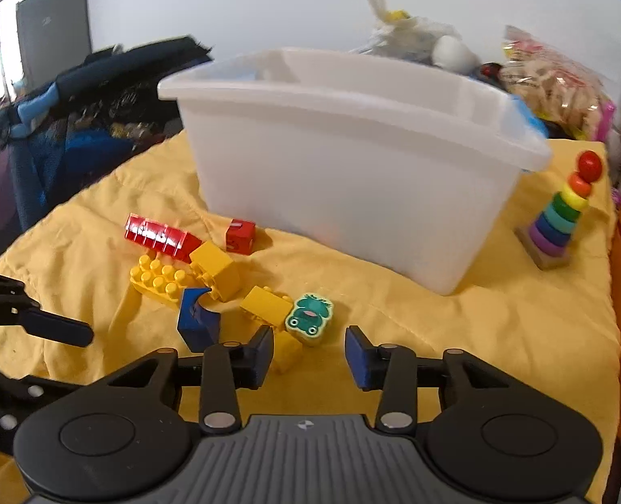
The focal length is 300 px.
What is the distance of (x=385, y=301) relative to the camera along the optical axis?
201mm

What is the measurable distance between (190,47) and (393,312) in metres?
0.710

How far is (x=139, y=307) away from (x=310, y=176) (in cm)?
15.5

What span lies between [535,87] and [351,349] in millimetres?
496

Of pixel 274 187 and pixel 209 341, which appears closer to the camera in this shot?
pixel 209 341

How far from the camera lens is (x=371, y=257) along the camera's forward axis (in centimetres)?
21.8

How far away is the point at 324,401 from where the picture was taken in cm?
15.6

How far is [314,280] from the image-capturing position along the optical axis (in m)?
0.213

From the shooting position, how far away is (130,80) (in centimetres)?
41.5

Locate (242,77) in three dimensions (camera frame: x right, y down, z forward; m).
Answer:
(-0.067, -0.172, 0.256)

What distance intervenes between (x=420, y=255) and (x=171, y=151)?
1.098 ft

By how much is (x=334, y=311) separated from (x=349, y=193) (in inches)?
3.06

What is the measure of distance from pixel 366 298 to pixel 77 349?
0.214 meters

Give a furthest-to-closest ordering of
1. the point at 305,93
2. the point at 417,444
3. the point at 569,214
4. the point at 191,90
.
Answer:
the point at 569,214 → the point at 191,90 → the point at 305,93 → the point at 417,444

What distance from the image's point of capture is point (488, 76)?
1.303 ft

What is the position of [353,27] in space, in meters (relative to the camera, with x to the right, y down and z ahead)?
(0.106, -0.567, 0.600)

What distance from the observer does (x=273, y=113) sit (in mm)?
164

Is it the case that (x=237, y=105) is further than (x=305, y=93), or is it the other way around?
(x=237, y=105)

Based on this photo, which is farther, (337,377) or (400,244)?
(400,244)

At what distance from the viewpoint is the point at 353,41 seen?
0.627 m

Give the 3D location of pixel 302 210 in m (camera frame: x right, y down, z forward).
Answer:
(-0.006, -0.030, 0.217)

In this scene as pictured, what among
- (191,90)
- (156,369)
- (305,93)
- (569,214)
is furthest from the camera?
(569,214)

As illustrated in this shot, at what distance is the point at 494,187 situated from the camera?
5.40 inches
